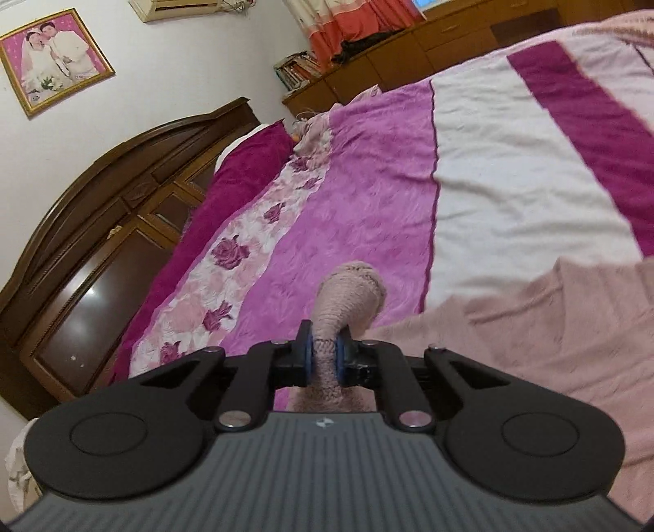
Checking: how far is the spot at pixel (x=240, y=224) from my camera right now?
A. 170.4 inches
B. 36.9 inches
C. 366.5 inches
D. 79.3 inches
=> B
Tell me the distance from the viewpoint to the spot at pixel (x=419, y=209).
A. 123.5 inches
B. 37.6 inches
C. 68.1 inches
D. 20.7 inches
=> D
What's the camera's distance to the spot at pixel (x=237, y=239)?
A. 35.0 inches
B. 62.9 inches
=> A
Need to know the nearer one: the spot at pixel (x=117, y=123) or the spot at pixel (x=269, y=251).
A. the spot at pixel (x=117, y=123)
B. the spot at pixel (x=269, y=251)
=> B
Distance from camera: which is greater, the spot at pixel (x=227, y=499) or the spot at pixel (x=220, y=355)?
A. the spot at pixel (x=220, y=355)
B. the spot at pixel (x=227, y=499)
=> A
